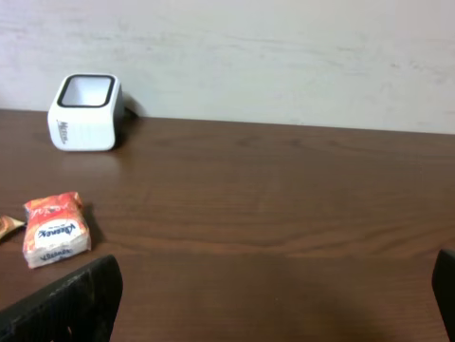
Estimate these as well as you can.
the snack bag @ (x=58, y=237) left-right relation to gripper: Left
the snack bag @ (x=58, y=237) ahead of fingertips along the tool axis: 6.1 inches
